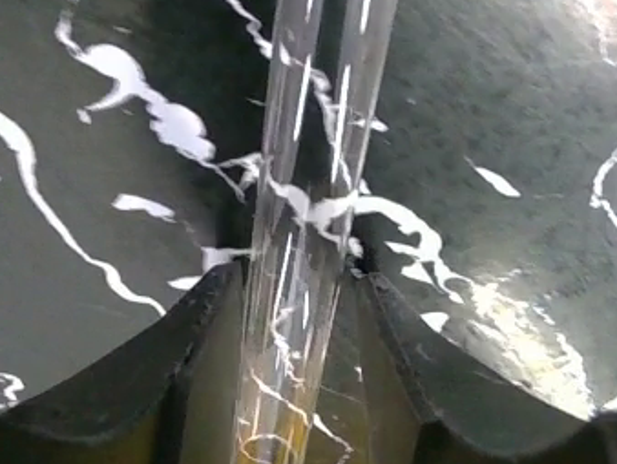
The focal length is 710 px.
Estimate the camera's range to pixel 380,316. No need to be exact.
5 in or so.
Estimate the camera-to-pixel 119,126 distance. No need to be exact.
Looks like 5 in.
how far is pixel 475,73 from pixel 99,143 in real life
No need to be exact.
My estimate is 3 in.
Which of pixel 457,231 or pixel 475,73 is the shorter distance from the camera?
Pixel 475,73 is in front.
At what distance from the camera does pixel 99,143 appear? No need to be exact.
That's 5 in.
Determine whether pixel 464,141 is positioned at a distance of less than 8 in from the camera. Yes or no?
yes
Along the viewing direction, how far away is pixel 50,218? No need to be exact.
Around 6 in.
